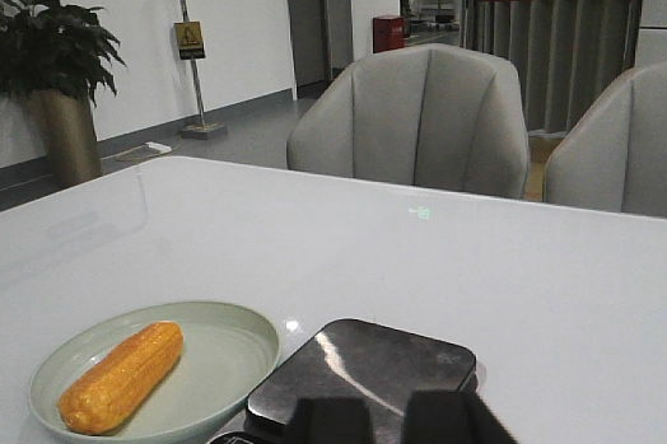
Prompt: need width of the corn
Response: about 0.046 m

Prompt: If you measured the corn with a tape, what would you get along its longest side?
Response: about 0.122 m

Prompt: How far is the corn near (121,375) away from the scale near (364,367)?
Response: about 0.184 m

